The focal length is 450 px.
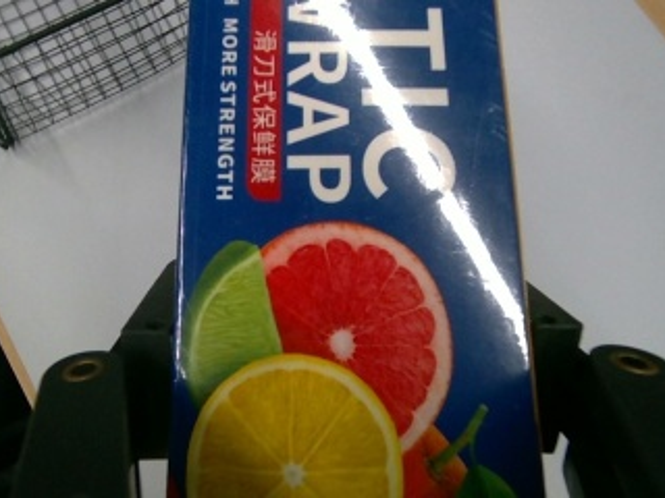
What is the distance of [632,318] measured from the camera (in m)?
0.316

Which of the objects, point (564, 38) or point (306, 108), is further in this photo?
point (564, 38)

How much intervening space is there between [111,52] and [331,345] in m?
0.330

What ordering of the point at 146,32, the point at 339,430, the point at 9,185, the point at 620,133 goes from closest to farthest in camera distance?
the point at 339,430 → the point at 9,185 → the point at 146,32 → the point at 620,133

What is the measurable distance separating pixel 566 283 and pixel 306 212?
29.9 cm

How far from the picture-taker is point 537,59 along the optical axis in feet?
1.121

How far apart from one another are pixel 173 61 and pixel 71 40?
7.5 cm

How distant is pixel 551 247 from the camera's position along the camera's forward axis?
31.8cm

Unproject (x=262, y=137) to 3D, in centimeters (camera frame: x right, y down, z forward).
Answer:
(-1.0, -1.6, 6.3)

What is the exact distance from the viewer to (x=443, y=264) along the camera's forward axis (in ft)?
0.207

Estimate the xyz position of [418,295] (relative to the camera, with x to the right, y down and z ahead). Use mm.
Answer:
(11, 6, 62)

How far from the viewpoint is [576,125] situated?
33.6 cm

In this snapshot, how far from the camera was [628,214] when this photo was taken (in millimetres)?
328

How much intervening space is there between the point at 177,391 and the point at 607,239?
337 millimetres

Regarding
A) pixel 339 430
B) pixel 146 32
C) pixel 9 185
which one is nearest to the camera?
pixel 339 430

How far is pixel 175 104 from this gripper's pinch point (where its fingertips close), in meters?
0.246

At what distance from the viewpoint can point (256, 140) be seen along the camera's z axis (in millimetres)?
63

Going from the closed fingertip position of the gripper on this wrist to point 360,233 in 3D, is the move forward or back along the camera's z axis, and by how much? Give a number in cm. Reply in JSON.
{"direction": "back", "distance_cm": 5.0}

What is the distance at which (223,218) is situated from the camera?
6.1 centimetres

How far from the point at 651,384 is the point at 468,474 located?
0.096 ft

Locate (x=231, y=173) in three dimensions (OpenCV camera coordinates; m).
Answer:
(-0.014, -0.011, 0.062)

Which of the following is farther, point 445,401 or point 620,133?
point 620,133

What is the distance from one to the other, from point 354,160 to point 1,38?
1.185 feet

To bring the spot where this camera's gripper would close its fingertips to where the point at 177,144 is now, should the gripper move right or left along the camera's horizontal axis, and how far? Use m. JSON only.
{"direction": "left", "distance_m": 0.105}

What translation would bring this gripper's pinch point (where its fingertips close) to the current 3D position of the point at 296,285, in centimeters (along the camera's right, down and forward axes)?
(-0.4, -0.2, -5.2)

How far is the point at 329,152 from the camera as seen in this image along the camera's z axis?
0.210 ft

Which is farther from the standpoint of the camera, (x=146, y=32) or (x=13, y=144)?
(x=146, y=32)
